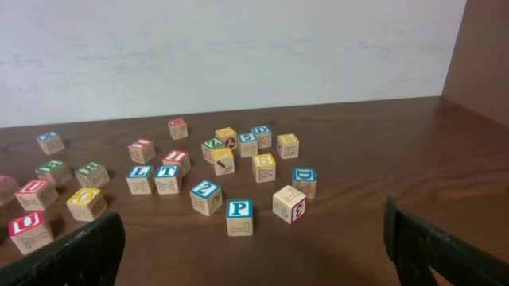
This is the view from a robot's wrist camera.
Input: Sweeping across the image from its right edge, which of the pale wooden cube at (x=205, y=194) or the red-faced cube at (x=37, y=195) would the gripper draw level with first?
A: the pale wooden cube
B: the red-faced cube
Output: A
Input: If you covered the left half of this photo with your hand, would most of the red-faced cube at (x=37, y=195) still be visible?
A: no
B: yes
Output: A
